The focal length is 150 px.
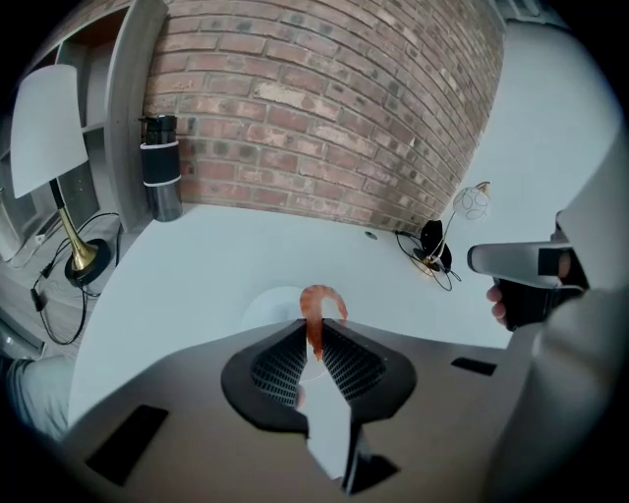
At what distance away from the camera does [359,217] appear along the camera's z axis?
0.591 m

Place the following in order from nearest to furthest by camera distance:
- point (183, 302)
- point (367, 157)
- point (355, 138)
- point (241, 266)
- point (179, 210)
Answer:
point (183, 302) < point (241, 266) < point (179, 210) < point (355, 138) < point (367, 157)

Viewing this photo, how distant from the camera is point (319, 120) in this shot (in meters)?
0.328

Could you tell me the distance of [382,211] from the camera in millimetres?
603

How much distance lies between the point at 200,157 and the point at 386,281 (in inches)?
23.92

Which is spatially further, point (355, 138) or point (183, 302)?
point (355, 138)

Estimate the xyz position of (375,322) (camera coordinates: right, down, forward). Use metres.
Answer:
(0.123, 0.145, 0.261)

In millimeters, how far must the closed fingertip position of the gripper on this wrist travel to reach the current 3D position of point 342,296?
195

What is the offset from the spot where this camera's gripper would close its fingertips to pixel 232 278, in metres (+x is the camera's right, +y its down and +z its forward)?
(-0.153, 0.000, 0.136)

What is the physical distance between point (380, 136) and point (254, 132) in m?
0.386

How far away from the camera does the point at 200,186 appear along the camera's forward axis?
35.4 centimetres

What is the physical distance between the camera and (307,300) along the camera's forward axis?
124 mm

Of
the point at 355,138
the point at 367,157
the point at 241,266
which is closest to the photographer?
the point at 241,266

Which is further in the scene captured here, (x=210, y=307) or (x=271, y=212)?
(x=271, y=212)

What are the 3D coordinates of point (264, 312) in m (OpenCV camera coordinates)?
(-0.075, 0.099, 0.213)

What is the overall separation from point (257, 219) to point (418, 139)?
64.8 centimetres

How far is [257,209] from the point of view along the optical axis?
0.457 m

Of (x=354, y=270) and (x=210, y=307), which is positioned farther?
(x=354, y=270)

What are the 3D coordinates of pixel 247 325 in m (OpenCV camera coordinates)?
(-0.094, 0.110, 0.189)

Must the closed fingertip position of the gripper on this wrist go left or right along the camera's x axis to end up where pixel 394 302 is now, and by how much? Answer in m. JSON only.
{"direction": "right", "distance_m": 0.189}

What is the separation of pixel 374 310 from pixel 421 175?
616 mm

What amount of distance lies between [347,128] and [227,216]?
432 mm

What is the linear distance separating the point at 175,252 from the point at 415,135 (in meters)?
0.795

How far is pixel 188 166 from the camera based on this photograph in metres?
0.307

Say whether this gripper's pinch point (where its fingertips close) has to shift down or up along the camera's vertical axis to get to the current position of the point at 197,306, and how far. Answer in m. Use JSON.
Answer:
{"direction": "down", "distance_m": 0.034}

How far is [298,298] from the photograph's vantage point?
0.251 m

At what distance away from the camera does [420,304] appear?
0.340 meters
